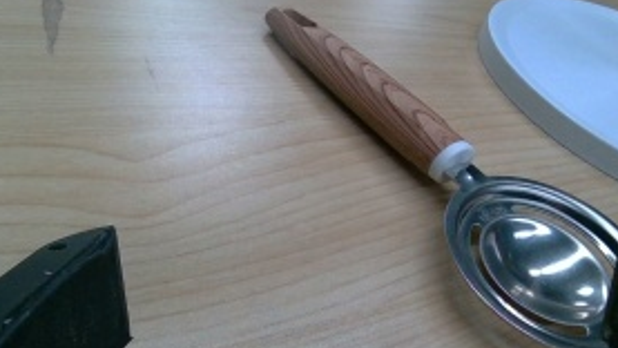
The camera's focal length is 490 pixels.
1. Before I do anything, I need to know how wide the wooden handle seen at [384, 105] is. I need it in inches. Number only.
0.7
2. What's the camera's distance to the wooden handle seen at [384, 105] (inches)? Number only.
7.2
